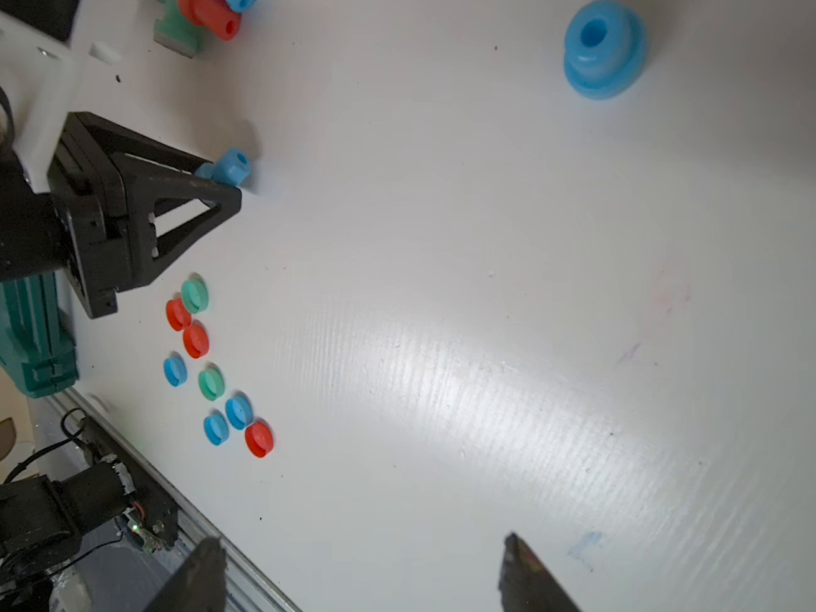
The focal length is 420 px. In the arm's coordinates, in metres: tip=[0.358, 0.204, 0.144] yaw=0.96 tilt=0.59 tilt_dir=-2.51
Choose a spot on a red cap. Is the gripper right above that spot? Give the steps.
Red cap: at (204, 9)
Where the gripper would land: (514, 371)
Gap right in the image ≈ -0.182 m
Gap up in the image ≈ 0.169 m
Image right, in the arm's axes = (cos(yaw), sin(yaw)) = (cos(0.96), sin(0.96)) = (0.574, 0.819)
Image up, in the arm's axes = (-sin(yaw), cos(yaw)) = (-0.819, 0.574)
Move = gap right × image right + gap up × image up = -0.182 × (0.574, 0.819) + 0.169 × (-0.819, 0.574) = (-0.243, -0.052) m
Target = tip + move = (0.358, 0.204) + (-0.243, -0.052) = (0.115, 0.152) m
Distance to move = √((-0.243)² + (-0.052)²) = 0.249 m
Lined up (within 0.02 m)? 0.249 ≥ 0.02, so no
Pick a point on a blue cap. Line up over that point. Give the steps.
Blue cap: at (241, 418)
Where the gripper would land: (514, 371)
Gap right in the image ≈ -0.202 m
Gap up in the image ≈ -0.083 m
Image right, in the arm's axes = (cos(yaw), sin(yaw)) = (cos(0.96), sin(0.96)) = (0.574, 0.819)
Image up, in the arm's axes = (-sin(yaw), cos(yaw)) = (-0.819, 0.574)
Move = gap right × image right + gap up × image up = -0.202 × (0.574, 0.819) + (-0.083) × (-0.819, 0.574) = (-0.048, -0.213) m
Target = tip + move = (0.358, 0.204) + (-0.048, -0.213) = (0.310, -0.009) m
Distance to move = √((-0.048)² + (-0.213)²) = 0.218 m
Lined up before moving (within 0.02 m)? 0.218 ≥ 0.02, so no
